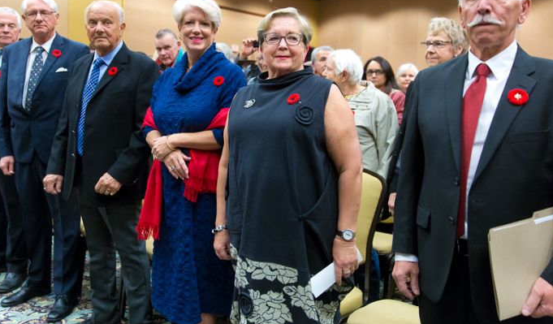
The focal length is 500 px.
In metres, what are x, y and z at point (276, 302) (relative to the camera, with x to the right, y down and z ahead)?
(0.00, 0.47, 1.67)

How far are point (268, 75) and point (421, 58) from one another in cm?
1506

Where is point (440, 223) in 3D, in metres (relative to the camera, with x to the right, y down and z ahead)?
(0.42, 0.16, 1.27)

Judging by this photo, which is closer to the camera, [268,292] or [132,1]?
[268,292]

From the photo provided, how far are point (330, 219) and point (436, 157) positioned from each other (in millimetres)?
493

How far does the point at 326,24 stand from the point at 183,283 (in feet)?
55.6

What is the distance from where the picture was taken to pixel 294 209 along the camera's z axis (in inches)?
64.5

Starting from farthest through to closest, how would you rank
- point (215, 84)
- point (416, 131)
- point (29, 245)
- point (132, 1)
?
point (132, 1)
point (29, 245)
point (215, 84)
point (416, 131)

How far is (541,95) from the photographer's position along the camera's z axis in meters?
1.16

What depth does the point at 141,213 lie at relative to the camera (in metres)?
2.24

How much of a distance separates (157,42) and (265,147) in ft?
11.5

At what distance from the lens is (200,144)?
2.08 metres

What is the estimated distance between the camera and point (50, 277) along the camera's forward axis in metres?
3.35

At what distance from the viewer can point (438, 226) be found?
127cm

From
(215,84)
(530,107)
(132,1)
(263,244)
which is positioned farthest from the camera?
(132,1)

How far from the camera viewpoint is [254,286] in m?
1.68

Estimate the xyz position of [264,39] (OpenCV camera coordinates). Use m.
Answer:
(-0.04, -0.44, 1.76)

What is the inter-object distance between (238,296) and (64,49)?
81.7 inches

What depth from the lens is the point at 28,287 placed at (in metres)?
3.17

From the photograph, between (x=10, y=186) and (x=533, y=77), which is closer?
(x=533, y=77)

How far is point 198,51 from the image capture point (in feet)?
7.09

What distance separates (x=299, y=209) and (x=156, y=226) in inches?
33.4

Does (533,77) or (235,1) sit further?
(235,1)
